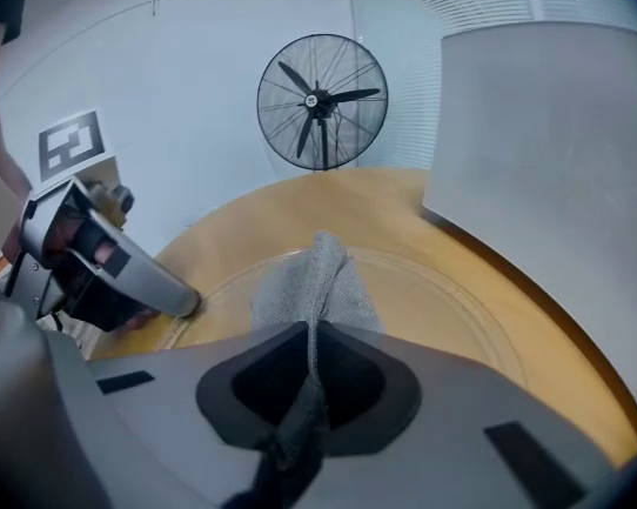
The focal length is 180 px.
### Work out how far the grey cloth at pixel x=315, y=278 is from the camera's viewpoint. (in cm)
12.1 cm

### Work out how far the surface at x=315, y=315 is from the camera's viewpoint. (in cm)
11.0 cm

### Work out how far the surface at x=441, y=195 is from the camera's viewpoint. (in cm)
21.0 cm

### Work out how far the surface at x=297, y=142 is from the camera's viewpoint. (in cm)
91.0 cm

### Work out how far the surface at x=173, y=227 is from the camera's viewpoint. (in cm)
112.0 cm

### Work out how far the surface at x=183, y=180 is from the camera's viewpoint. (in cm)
99.1 cm

